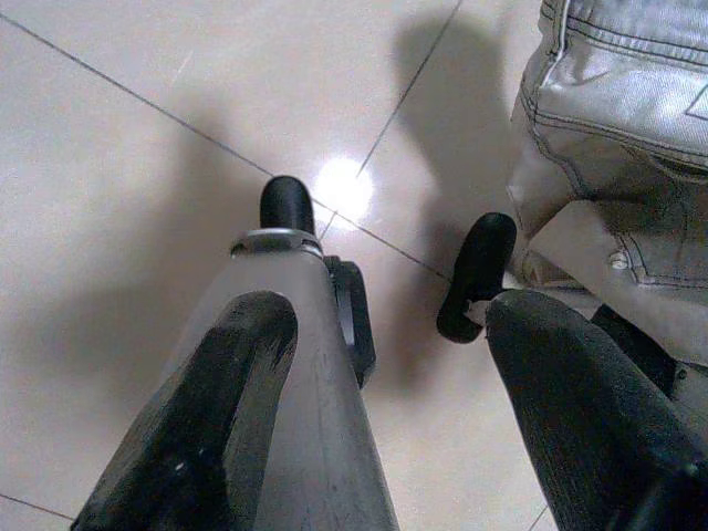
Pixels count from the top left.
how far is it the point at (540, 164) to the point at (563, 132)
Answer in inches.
2.1
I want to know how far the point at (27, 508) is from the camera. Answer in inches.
25.3
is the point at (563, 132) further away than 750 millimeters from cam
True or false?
False.
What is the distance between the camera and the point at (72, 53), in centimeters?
53.0
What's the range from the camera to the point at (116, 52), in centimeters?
53.0
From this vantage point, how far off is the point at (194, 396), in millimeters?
64
